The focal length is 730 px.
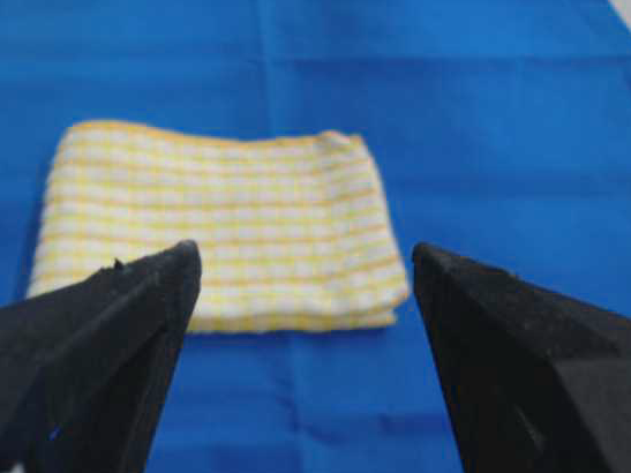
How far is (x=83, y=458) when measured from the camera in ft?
0.401

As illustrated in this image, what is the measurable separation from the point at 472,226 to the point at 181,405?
19.6 cm

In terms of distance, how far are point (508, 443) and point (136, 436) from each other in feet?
0.209

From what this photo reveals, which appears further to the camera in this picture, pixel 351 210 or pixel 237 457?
pixel 351 210

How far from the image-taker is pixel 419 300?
0.526 feet

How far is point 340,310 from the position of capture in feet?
1.194

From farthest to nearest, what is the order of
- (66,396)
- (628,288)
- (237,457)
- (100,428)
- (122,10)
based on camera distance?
(122,10) → (628,288) → (237,457) → (100,428) → (66,396)

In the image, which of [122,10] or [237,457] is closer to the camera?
[237,457]

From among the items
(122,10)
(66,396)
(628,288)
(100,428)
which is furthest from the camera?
(122,10)

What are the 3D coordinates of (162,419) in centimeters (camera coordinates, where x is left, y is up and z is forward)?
(6.8, -8.2, 32.6)

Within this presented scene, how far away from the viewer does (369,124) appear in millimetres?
482

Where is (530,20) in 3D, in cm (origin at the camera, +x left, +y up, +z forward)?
(-16.9, 17.1, 58.1)

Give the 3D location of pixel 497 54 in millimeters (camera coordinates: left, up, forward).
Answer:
(-135, 135, 547)

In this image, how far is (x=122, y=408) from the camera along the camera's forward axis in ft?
0.425

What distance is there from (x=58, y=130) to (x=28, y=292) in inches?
5.52

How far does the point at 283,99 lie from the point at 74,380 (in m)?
0.414

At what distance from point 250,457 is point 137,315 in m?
0.217

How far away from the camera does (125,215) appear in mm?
389

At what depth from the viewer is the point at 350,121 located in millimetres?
482

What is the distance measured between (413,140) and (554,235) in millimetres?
108

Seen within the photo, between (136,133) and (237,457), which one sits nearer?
(237,457)

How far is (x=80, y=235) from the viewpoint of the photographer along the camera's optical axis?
1.212 feet

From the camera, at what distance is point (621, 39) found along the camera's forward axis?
56.8cm
